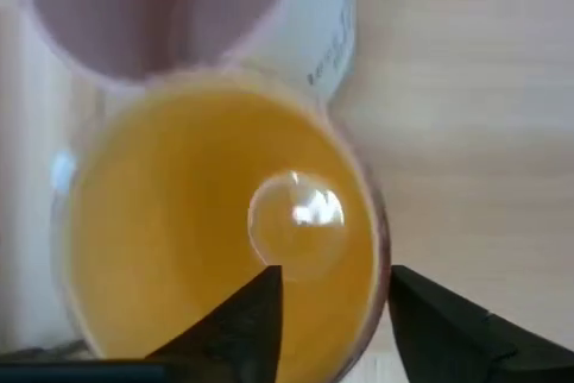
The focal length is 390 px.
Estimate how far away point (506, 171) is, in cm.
16.3
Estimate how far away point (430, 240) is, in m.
0.17
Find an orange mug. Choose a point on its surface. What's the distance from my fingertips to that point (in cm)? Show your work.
Where the fingertips would meet: pixel (336, 284), depth: about 11.0 cm
Orange mug: pixel (190, 225), depth: about 12.3 cm
Ahead = object depth - fingertip depth = 12.3 - 11.0 = 1.3 cm
Right of the fingertips: about -4.5 cm
Down from the fingertips: about -1.6 cm
Straight-line distance = sqrt(ahead^2 + right^2 + down^2) = sqrt(1.3^2 + (-4.5)^2 + (-1.6)^2) = 4.9 cm
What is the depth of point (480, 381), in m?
0.06
